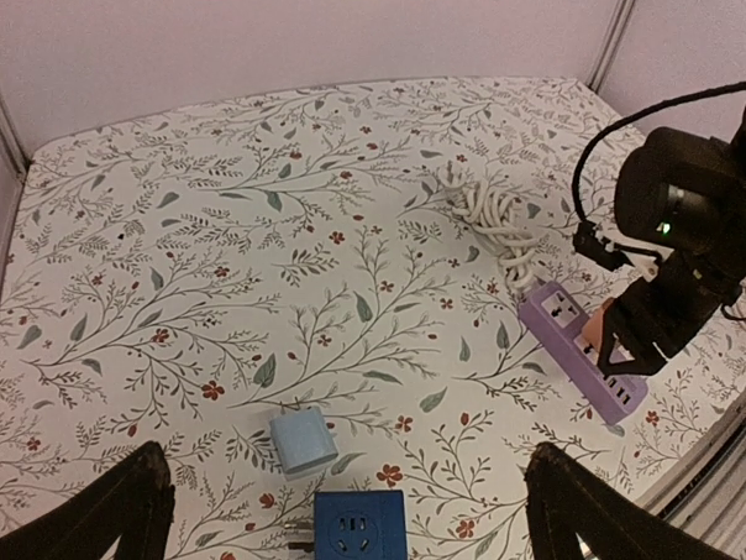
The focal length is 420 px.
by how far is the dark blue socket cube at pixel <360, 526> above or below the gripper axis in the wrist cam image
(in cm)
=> down 16.3 cm
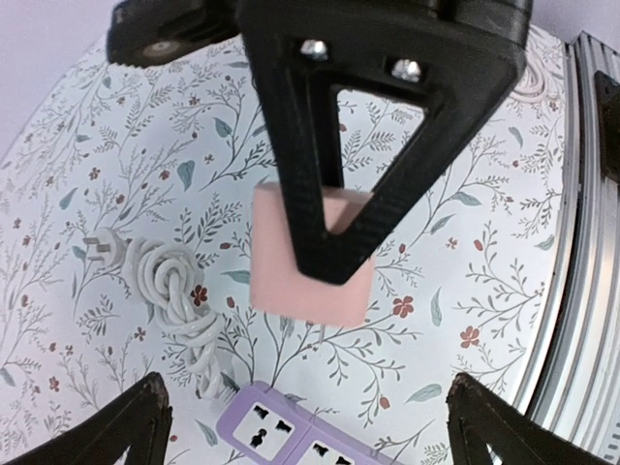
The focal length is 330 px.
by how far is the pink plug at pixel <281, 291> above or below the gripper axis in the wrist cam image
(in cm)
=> up 2.3 cm
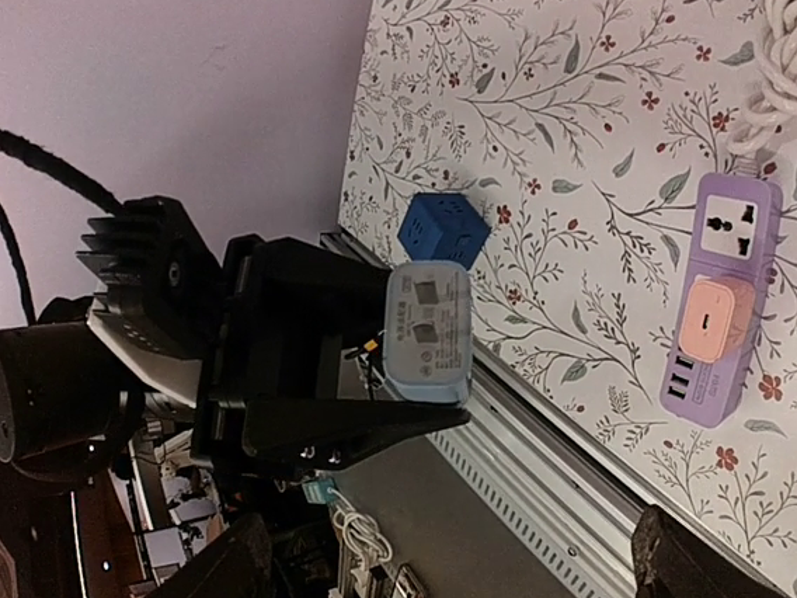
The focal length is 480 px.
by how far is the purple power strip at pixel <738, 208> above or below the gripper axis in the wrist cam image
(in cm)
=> up 3.1 cm
